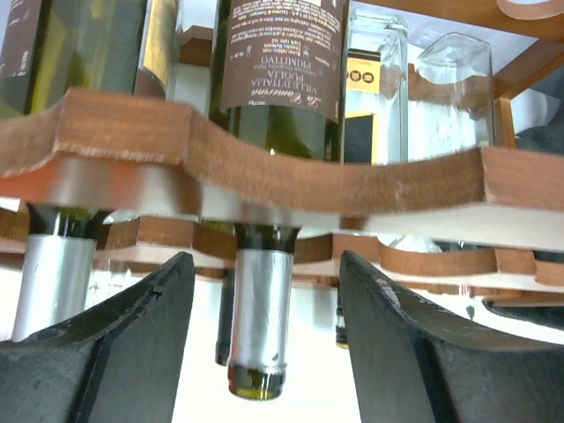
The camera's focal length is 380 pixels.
**Question:** Who's closer to the camera, the spot at x=500, y=327 or the brown label at x=279, y=70?
**Answer:** The brown label at x=279, y=70.

**Question:** quick check: the spot at x=490, y=231 or the spot at x=18, y=131 closer to cam?
**Answer:** The spot at x=18, y=131.

**Question:** What's the depth of the spot at x=155, y=276 in this frame? (in centimetres)
**Answer:** 11.3 centimeters.

**Question:** Please compute the straight-line distance between the brown label at x=279, y=70 and the spot at x=490, y=231. (in centimetres)
**Answer:** 11.1 centimeters.

**Question:** Could you tell me how far apart the spot at x=155, y=276 and the spot at x=18, y=131 really are? (in centimetres)
**Answer:** 5.2 centimeters.

